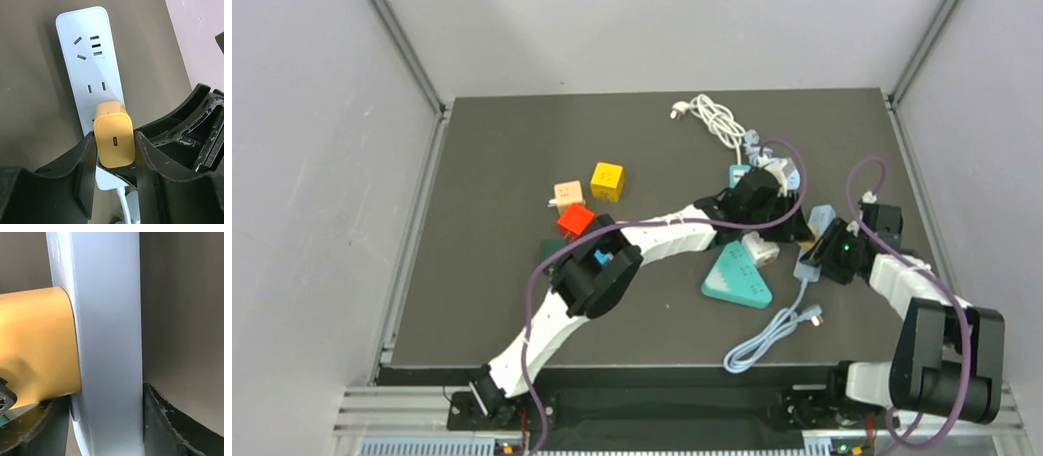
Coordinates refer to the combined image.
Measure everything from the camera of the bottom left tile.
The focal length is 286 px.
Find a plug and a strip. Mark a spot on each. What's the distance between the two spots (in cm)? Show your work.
Plug: pixel (4, 342), depth ≈ 9.5 cm
Strip: pixel (98, 283), depth ≈ 9.6 cm
Offset in the image plane ≈ 3.7 cm
Depth offset = 9.6 - 9.5 = 0.1 cm
Total distance = √(offset in the image plane² + depth offset²) = √(3.7² + 0.1²) = 3.7 cm
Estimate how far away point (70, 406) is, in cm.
13.7
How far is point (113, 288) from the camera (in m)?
0.10
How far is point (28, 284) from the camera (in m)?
0.17
